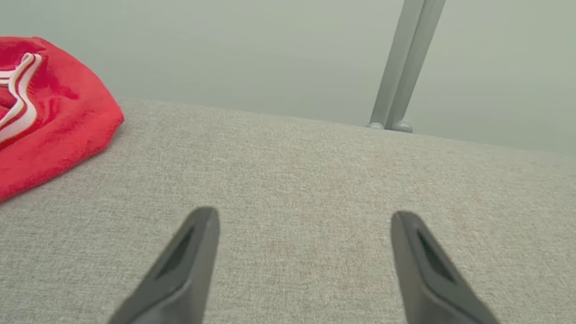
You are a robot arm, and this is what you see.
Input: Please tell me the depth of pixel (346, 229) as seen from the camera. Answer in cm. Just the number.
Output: 26.4
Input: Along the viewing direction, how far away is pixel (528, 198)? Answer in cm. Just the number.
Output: 34.2
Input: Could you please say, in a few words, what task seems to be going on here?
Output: Possibly handling a piece of cloth
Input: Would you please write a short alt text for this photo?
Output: Red fabric with white stripes on a grey surface
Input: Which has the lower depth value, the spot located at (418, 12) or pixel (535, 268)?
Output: pixel (535, 268)
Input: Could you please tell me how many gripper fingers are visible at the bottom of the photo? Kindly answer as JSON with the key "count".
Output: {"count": 2}
